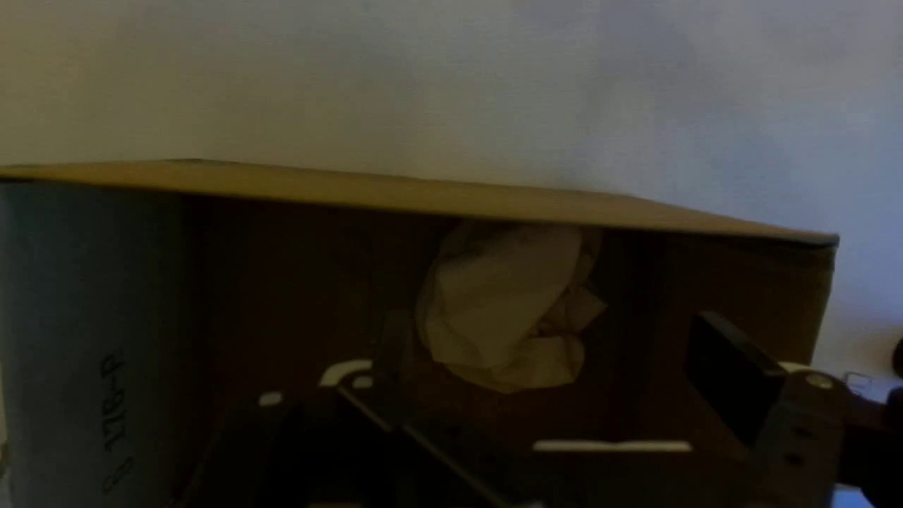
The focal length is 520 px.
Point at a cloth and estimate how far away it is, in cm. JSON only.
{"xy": [509, 304], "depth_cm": 49.8}
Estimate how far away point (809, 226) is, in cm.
54.9
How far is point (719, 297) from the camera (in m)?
0.392
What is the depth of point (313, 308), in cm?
54.6
